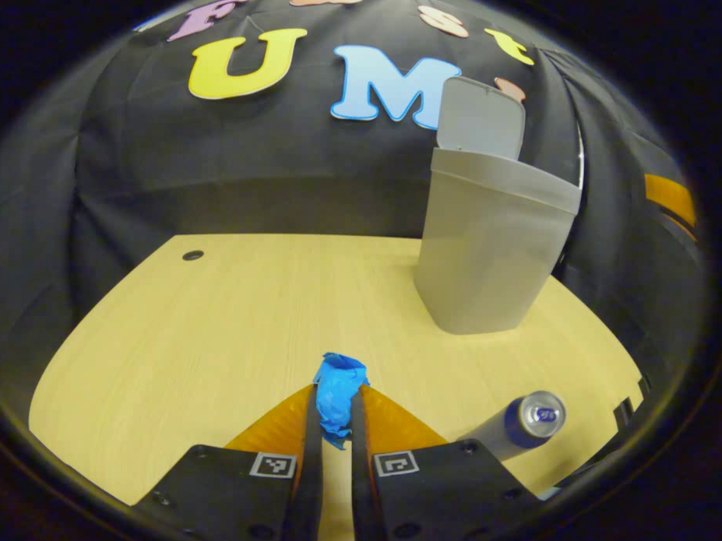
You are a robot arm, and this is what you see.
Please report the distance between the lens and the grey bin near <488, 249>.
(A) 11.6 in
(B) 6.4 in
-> A
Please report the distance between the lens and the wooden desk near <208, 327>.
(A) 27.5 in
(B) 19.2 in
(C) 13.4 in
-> C
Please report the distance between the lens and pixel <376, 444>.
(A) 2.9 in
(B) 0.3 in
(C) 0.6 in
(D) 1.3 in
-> A
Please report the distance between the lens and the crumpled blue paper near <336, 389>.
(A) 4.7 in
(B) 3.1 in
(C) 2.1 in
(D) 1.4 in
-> A
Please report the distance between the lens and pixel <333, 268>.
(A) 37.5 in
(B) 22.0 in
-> B
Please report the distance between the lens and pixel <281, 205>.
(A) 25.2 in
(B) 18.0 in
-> A
